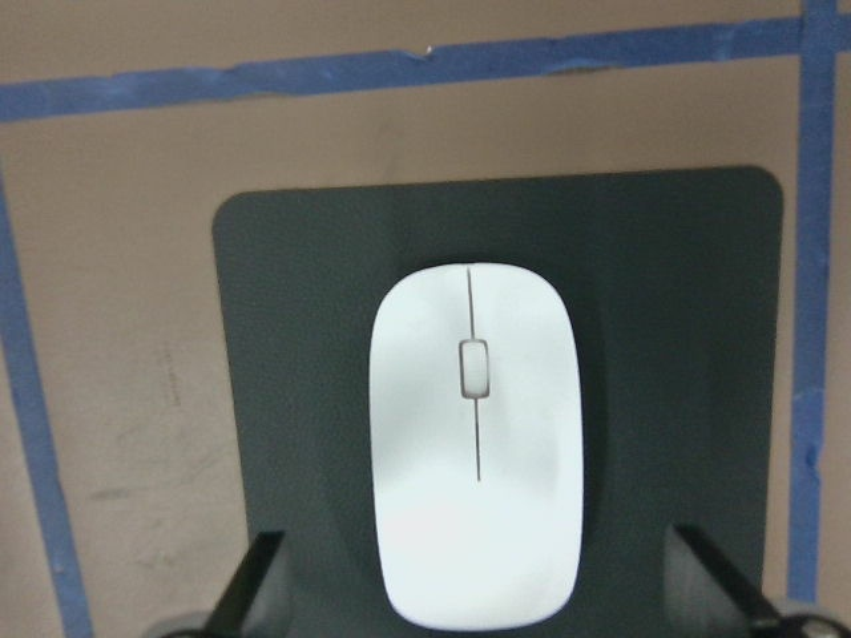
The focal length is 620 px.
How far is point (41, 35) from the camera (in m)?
0.168
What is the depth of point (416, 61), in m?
0.170
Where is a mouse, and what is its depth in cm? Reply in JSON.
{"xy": [476, 399], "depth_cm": 16.8}
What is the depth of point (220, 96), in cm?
17.2
